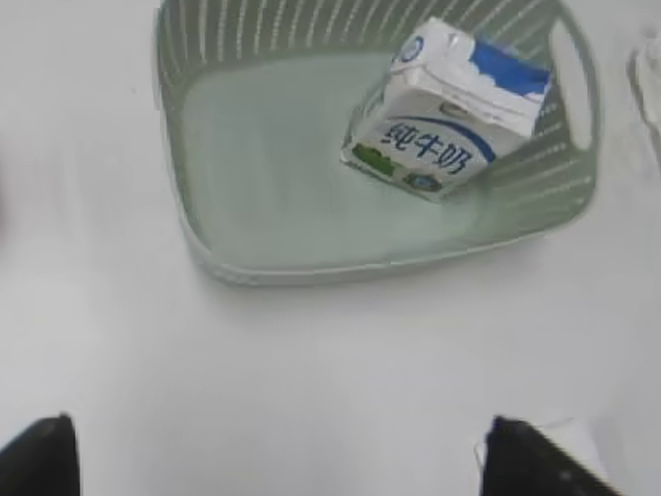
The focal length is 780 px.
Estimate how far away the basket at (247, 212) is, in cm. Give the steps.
Physical size ≈ 27.0 cm
Edges: (165, 138), (597, 80)
Size in pixels = √((597 − 165)² + (138 − 80)²) = 436 px
Depth = focal length × physical size / size in pixels = 780 × 27.0 / 436 = 48.3 cm
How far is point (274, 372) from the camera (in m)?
0.433
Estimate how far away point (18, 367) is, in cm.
41.5
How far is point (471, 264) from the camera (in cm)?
45.8
